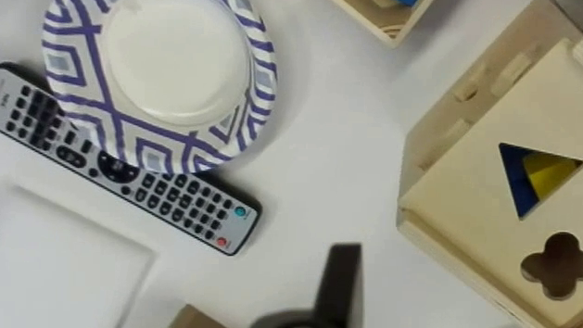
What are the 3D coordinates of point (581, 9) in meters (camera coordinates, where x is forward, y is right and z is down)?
(0.426, 0.189, -0.102)

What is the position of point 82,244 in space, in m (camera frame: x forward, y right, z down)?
(0.573, -0.161, 0.064)

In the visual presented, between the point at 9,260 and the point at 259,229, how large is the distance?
8.11 inches

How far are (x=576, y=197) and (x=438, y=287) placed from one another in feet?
0.679

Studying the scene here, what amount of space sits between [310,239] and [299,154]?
7.2 cm

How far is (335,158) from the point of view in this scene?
0.505 m

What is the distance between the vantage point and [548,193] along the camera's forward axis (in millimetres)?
356

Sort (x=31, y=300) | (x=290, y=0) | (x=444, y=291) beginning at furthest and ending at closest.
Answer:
(x=31, y=300)
(x=444, y=291)
(x=290, y=0)

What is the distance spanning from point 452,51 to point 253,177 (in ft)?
0.576

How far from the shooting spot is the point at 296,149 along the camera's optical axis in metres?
0.509

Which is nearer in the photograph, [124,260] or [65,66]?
[65,66]

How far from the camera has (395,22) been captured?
409 mm

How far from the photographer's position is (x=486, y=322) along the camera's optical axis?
0.536m

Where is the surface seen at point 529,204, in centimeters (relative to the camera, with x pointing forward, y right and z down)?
(35.9, 13.1, 2.2)

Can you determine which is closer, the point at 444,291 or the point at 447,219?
the point at 447,219

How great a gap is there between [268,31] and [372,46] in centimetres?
7.1

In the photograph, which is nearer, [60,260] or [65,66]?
[65,66]

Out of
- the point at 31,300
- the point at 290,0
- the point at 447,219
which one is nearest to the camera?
the point at 447,219

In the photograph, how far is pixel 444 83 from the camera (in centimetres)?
46.8

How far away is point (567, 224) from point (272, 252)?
25.7 cm

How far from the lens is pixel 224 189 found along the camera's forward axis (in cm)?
51.7

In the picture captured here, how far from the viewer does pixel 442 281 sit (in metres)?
0.529

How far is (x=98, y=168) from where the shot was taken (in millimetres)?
523
